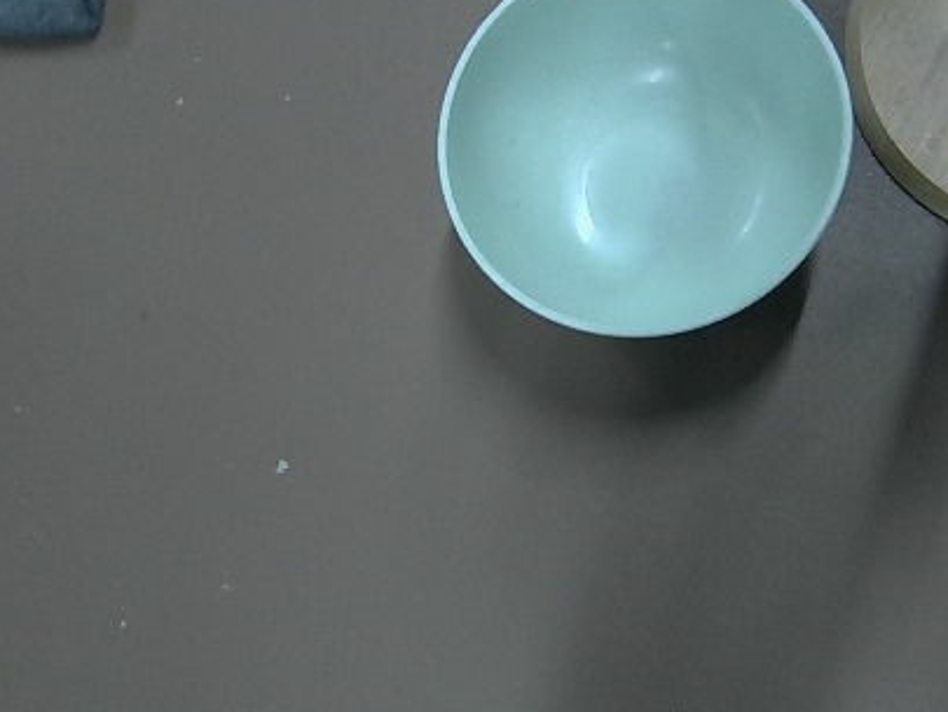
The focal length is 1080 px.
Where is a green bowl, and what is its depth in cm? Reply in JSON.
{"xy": [647, 132], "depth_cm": 39.5}
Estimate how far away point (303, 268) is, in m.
0.42
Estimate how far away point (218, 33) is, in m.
0.44
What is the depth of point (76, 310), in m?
0.43
